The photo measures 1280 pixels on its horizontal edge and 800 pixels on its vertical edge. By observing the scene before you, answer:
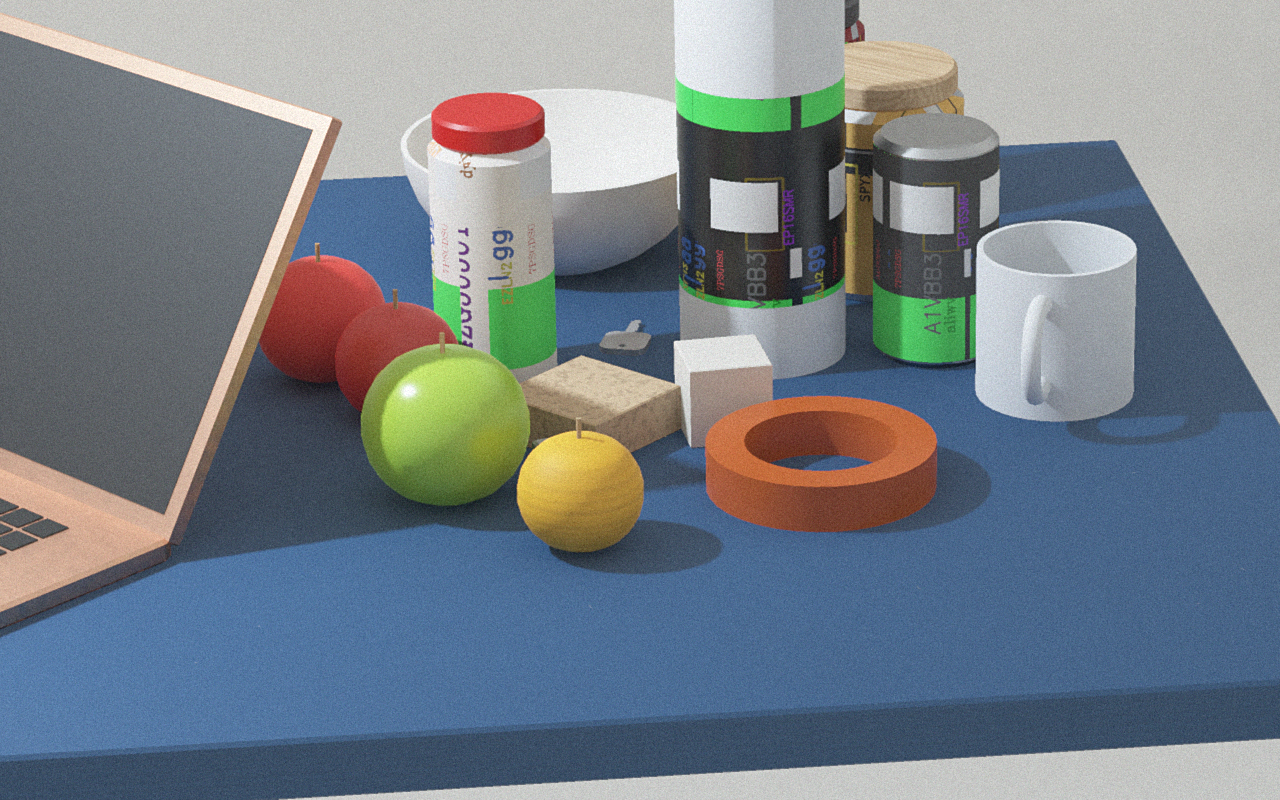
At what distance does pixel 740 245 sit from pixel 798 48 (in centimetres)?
11.0

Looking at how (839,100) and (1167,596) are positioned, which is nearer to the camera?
(1167,596)

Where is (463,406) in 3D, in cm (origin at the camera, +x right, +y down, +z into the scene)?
(-8.5, 0.3, 217.3)

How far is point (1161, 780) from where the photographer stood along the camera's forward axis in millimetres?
3884

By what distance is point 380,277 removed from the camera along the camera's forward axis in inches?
98.74

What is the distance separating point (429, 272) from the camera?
8.247ft

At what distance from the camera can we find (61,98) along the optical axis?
2.282 m

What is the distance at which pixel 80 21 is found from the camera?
594.4 cm

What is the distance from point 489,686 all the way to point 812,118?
0.424 m

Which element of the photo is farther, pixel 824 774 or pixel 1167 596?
pixel 824 774

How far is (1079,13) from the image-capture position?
5887 millimetres

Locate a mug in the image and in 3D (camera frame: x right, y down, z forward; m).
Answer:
[1055,320], at (0.210, -0.040, 2.277)

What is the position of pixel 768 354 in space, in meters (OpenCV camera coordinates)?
(0.067, -0.024, 2.353)

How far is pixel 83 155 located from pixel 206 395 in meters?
0.170

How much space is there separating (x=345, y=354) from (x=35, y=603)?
259 mm

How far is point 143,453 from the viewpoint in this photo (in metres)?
2.181

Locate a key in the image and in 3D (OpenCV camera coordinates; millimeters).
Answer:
(626, 341), at (-7, -31, 2402)

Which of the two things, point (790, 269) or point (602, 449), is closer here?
point (602, 449)

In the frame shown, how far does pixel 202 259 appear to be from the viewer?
2.191 meters
